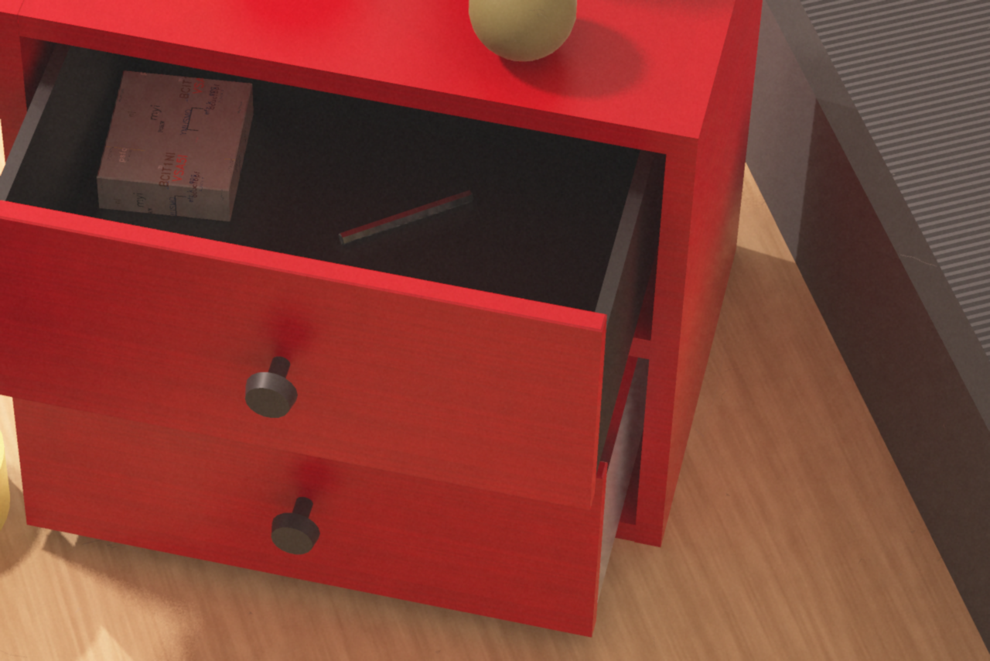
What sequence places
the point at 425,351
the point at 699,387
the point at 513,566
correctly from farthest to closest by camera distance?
the point at 699,387 > the point at 513,566 > the point at 425,351

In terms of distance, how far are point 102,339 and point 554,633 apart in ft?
1.153

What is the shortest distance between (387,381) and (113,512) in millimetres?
276

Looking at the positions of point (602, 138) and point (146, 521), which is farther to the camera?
point (146, 521)

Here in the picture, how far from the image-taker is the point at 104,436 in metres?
2.169

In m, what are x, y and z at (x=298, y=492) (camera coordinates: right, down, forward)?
(-0.110, 0.091, 2.167)

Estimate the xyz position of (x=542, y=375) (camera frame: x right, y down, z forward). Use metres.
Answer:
(0.024, 0.023, 1.980)

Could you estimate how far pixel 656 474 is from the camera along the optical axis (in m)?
2.222

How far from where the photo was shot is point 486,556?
217.3cm

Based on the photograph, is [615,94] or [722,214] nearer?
[615,94]

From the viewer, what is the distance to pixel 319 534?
2.159 m

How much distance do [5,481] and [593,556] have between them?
14.15 inches

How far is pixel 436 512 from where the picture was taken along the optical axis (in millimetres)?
2152

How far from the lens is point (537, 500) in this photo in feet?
6.966

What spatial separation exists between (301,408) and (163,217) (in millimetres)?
191

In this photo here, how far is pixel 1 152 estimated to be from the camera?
2464 millimetres

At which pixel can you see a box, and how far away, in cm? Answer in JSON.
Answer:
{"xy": [175, 145], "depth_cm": 218.1}

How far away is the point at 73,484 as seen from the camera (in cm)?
221.0
